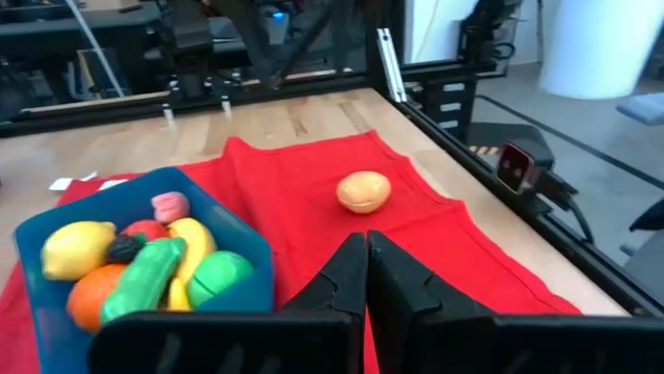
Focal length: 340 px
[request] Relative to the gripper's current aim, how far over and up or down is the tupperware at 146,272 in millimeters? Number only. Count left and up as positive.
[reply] (140, -76)
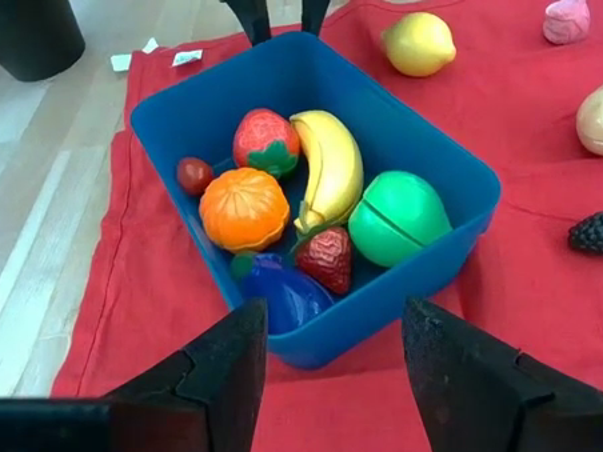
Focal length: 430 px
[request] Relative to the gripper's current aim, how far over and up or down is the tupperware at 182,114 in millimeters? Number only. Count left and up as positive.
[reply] (85, 40)
